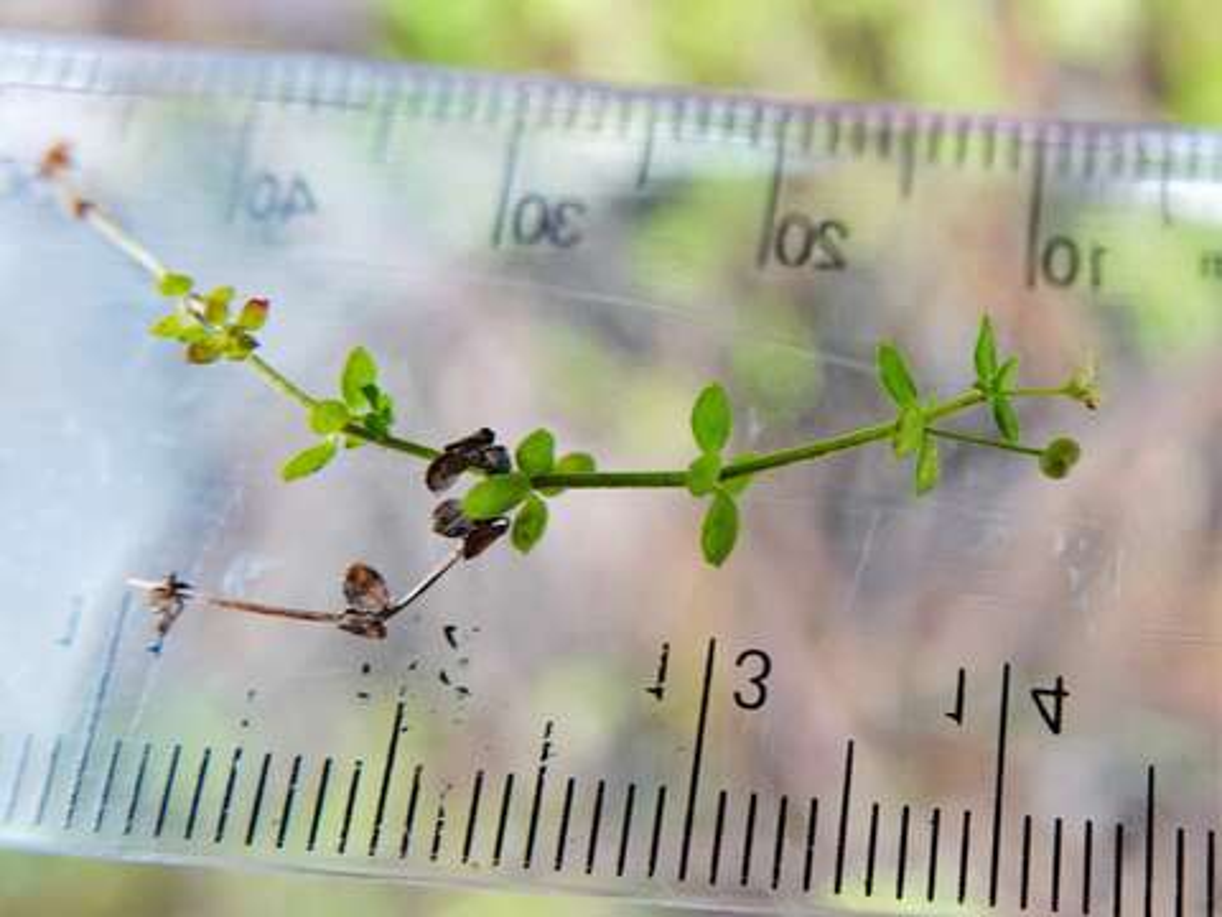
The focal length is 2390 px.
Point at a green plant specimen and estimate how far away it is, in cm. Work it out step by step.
Position in the image: (535, 459)
Endpoints: (154, 329), (1070, 467)
Size in pixels = sqrt((1070 - 154)^2 + (467 - 329)^2) = 926 px
True size: about 3.1 cm
Depth = focal length * true size / size in pixels = 2390 * 3.1 / 926 = 8.0 cm
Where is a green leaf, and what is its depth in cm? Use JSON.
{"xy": [719, 528], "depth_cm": 8.0}
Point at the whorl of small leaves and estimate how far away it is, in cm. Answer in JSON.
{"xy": [711, 475], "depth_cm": 7.9}
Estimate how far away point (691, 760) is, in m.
0.085
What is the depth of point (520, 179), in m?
0.097
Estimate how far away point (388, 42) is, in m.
0.107
